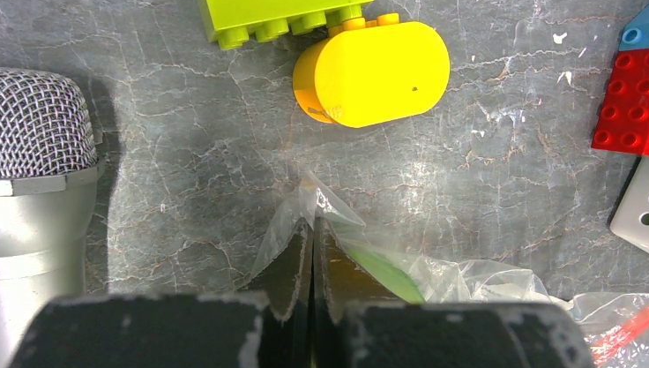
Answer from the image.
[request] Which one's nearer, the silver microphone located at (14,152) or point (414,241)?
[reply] the silver microphone located at (14,152)
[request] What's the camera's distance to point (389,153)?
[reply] 20.2 centimetres
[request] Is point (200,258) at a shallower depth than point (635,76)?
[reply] yes
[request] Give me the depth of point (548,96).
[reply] 23.3 centimetres
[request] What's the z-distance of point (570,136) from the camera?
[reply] 24.7 centimetres
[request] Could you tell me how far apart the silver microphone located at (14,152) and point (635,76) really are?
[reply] 31.2 centimetres
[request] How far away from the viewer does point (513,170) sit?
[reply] 23.6 centimetres
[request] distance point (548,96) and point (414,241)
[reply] 12.2 centimetres
